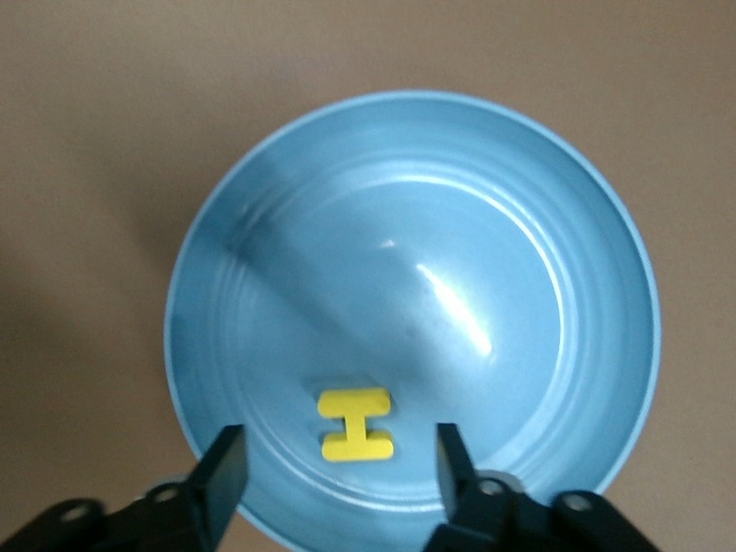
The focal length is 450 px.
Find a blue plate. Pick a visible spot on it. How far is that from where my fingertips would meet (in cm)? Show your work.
Where the fingertips would meet: pixel (341, 439), depth ~ 16.4 cm
Blue plate: pixel (418, 246), depth ~ 19.3 cm
Forward = object depth - fingertip depth = 19.3 - 16.4 = 2.9 cm
Right of the fingertips ~ 3.1 cm
Down from the fingertips ~ -7.3 cm
Total distance = sqrt(forward**2 + right**2 + down**2) = sqrt(2.9**2 + 3.1**2 + (-7.3)**2) = 8.4 cm
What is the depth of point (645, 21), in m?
0.192
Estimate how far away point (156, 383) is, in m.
0.202
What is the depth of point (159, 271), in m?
0.198
